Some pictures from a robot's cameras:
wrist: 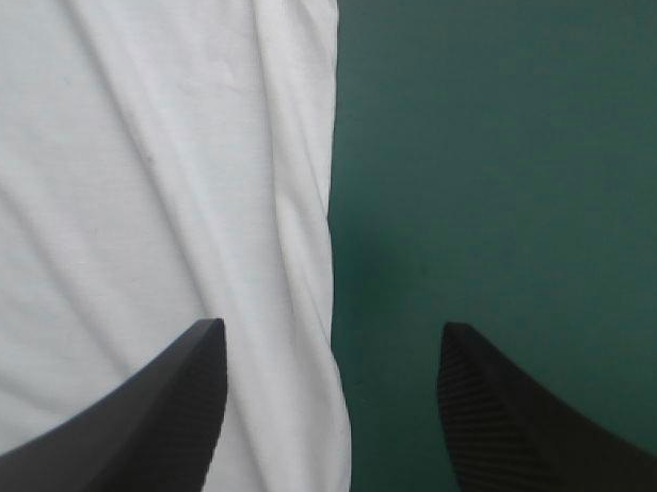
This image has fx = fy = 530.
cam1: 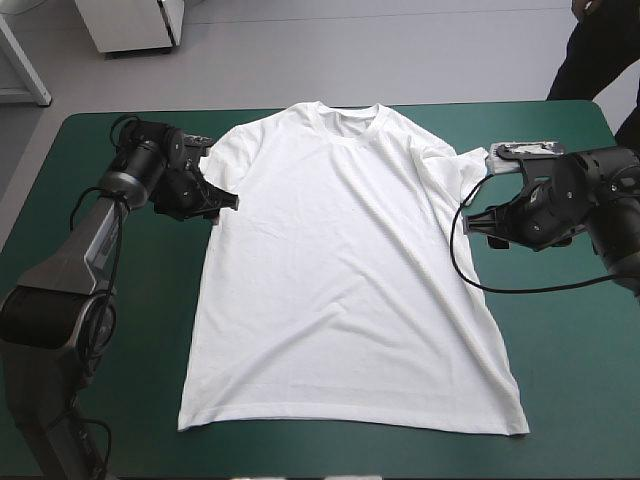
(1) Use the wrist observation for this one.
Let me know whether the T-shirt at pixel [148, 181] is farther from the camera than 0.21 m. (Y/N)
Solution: Y
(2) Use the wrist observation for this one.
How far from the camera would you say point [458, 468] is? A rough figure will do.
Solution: About 0.11 m
